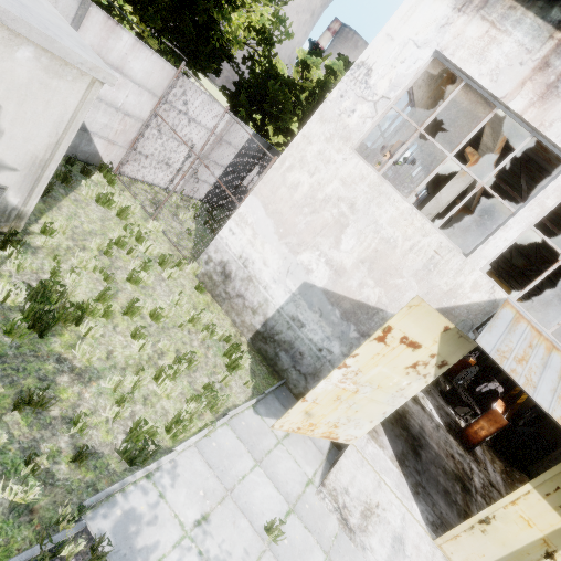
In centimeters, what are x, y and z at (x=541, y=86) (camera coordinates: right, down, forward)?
(517, -380, 692)

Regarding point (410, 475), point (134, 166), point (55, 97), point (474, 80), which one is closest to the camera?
point (55, 97)

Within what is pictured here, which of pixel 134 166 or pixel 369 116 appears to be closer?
pixel 369 116

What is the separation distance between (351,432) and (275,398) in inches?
78.5

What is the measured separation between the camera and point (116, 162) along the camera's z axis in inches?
469

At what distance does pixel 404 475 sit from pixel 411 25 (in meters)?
11.0

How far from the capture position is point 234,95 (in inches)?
717

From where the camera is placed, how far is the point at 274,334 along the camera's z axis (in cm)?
941

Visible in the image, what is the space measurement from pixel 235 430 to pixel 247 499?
4.39 feet

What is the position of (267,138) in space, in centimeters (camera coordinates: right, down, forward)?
(-52, -644, 1675)

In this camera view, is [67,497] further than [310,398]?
No

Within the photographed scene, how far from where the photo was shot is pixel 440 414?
1552 cm

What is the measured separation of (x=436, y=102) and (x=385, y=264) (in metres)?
8.07

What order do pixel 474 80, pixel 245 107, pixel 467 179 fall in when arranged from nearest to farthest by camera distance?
pixel 474 80 → pixel 467 179 → pixel 245 107

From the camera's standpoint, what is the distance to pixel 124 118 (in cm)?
1098

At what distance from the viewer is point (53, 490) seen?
13.7 ft

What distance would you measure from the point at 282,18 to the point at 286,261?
12095 mm

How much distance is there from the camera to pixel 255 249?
9644mm

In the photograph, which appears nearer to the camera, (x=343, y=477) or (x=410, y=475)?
(x=343, y=477)

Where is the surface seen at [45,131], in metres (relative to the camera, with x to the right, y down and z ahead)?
(-3.64, -2.29, 5.93)

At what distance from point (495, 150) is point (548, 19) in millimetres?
3653

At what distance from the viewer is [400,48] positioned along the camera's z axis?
8086 millimetres

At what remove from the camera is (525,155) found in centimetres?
1299
